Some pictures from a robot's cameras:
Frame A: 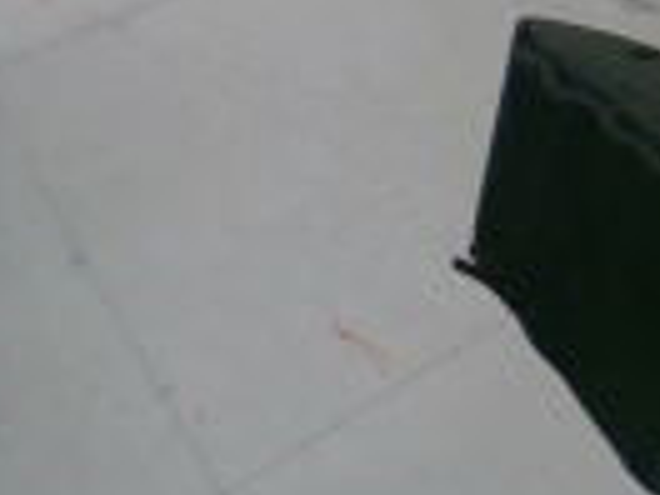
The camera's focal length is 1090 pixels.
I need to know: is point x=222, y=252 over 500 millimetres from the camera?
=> no
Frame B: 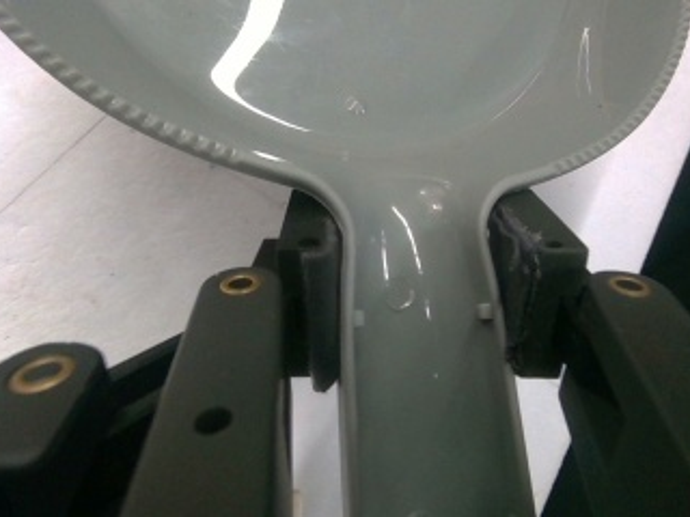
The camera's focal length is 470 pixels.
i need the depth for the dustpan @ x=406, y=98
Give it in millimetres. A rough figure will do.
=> 128
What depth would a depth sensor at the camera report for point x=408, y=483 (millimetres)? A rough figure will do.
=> 80
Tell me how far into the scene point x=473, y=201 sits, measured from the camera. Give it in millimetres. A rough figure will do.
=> 98
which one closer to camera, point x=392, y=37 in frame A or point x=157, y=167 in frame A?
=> point x=157, y=167 in frame A
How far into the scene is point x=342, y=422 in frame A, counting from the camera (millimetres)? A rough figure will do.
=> 208
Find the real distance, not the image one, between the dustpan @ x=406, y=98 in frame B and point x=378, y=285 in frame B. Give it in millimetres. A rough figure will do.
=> 62
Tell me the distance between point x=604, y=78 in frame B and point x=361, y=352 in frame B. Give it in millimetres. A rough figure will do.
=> 102
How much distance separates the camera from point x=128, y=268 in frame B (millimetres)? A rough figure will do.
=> 154
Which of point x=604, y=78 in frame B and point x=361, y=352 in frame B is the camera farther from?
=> point x=604, y=78 in frame B
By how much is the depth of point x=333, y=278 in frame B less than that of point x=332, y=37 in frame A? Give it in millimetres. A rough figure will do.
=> 154
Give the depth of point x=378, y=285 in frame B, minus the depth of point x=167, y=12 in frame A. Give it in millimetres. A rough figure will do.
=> -131
